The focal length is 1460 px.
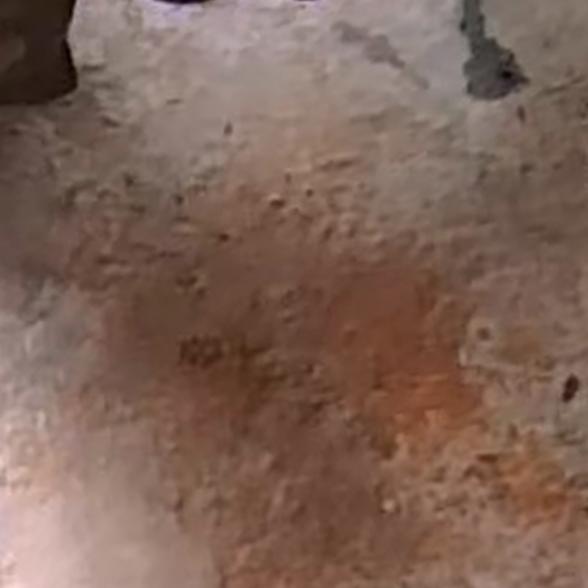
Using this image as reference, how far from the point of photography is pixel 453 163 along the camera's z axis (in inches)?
31.87

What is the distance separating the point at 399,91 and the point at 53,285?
23.1 cm

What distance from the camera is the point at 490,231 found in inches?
31.01

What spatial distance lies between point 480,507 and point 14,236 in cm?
26.8

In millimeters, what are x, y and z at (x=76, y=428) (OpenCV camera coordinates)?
(-103, 64, 686)

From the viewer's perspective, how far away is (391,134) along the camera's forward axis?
32.08 inches

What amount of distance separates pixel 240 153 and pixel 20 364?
177 mm

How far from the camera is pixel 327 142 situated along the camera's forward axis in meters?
0.807

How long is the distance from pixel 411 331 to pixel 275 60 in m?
0.188

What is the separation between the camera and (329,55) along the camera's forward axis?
84.1 centimetres

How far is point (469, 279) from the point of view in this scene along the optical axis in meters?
0.768

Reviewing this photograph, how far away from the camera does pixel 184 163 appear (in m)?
0.787

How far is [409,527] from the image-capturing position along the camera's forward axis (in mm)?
681

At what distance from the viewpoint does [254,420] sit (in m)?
0.705

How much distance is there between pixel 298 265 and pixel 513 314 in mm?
111

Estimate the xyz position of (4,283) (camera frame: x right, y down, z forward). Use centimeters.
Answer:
(-14.5, -0.6, 72.6)

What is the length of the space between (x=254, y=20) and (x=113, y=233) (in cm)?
17.1

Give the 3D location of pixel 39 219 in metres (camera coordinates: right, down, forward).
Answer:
(-0.131, -0.039, 0.749)
